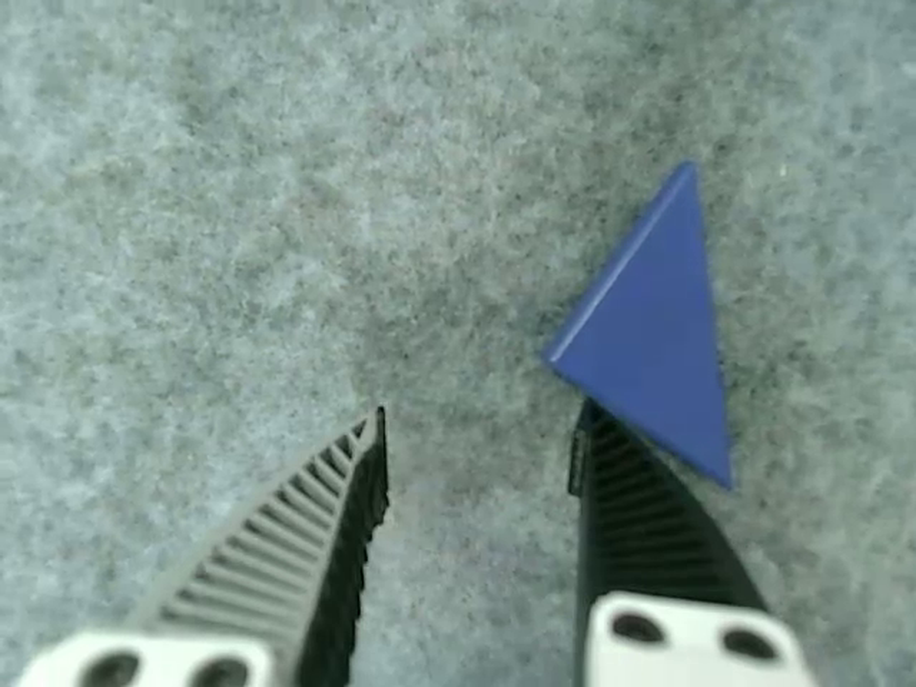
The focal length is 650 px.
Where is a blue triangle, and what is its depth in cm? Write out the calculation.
Location: (634, 344)
Edge pixels: (551, 343), (715, 324)
Size in the image = √((715 - 551)² + (343 - 324)²) = 165 px
True size ≈ 3.3 cm
Distance from the camera = focal length × true size / size in the image = 650 × 3.3 / 165 = 13.0 cm
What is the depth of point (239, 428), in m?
0.133
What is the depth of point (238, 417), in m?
0.132
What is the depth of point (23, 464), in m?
0.130
